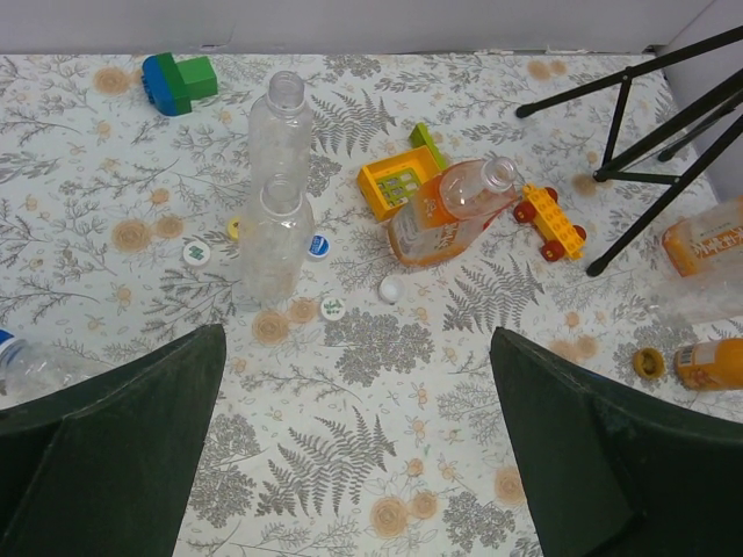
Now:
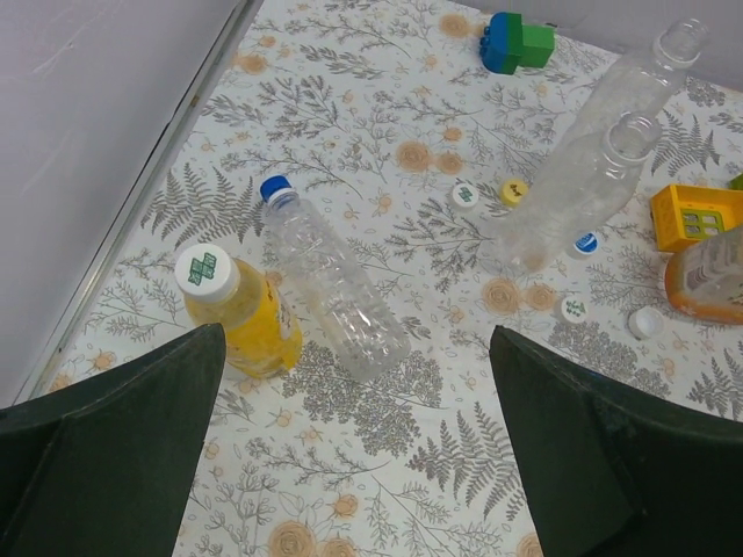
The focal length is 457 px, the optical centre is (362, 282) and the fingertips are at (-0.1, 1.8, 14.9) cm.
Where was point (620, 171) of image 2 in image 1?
[289, 220]
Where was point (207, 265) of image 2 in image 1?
out of view
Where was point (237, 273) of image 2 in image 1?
out of view
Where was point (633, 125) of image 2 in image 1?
[275, 187]
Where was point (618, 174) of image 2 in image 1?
[289, 223]
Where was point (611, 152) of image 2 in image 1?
[272, 214]
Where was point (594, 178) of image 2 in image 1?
[274, 230]
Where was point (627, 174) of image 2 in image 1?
[295, 220]
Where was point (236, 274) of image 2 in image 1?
out of view
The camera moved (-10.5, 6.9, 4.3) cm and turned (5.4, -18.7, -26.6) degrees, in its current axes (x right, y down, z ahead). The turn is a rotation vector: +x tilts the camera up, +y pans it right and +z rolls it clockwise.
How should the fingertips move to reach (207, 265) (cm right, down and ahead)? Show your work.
In image 1: out of view, so can't triangulate
Depth ~ 23.2 cm
Right of the camera = (x - centre x) * depth / focal length = (207 - 362) * 23.2 / 457 = -7.9 cm
Down from the camera = (y - centre y) * depth / focal length = (265 - 282) * 23.2 / 457 = -0.9 cm
Offset = (right, down, depth) - fingertips = (-7.9, -0.9, 23.2) - (-0.1, 1.8, 14.9) = (-7.8, -2.7, 8.3) cm
Would closing now pinch that exact spot? no
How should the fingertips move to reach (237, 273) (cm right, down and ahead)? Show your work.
In image 1: out of view, so can't triangulate
Depth ~ 24.2 cm
Right of the camera = (x - centre x) * depth / focal length = (237 - 362) * 24.2 / 457 = -6.6 cm
Down from the camera = (y - centre y) * depth / focal length = (273 - 282) * 24.2 / 457 = -0.5 cm
Offset = (right, down, depth) - fingertips = (-6.6, -0.5, 24.2) - (-0.1, 1.8, 14.9) = (-6.5, -2.3, 9.3) cm
Would closing now pinch that exact spot? no
